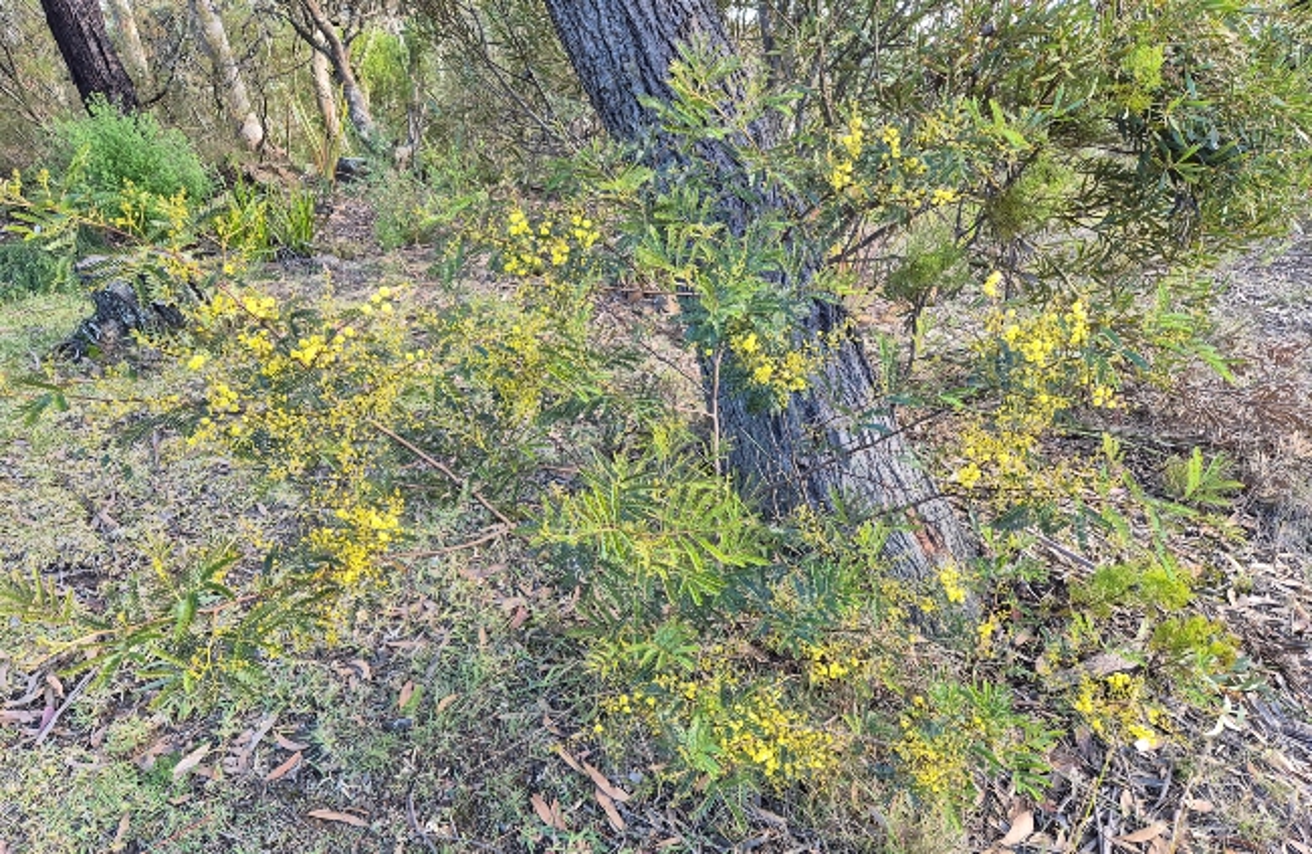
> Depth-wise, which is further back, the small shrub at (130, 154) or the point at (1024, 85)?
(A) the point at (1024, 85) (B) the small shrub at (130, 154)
B
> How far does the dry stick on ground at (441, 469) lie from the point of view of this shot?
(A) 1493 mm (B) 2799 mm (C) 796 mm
A
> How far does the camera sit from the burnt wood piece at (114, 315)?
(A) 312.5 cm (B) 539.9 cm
A
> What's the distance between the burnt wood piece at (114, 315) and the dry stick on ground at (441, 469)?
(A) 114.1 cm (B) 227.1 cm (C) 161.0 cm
B
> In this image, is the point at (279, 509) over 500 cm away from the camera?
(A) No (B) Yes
A
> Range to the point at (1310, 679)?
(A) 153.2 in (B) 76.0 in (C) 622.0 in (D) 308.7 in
B
